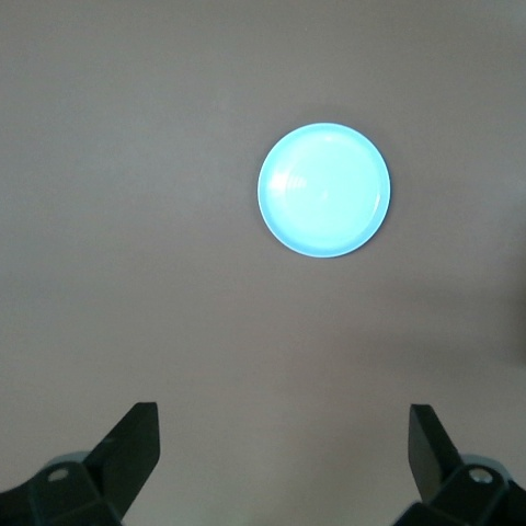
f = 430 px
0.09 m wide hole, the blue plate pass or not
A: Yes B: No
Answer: B
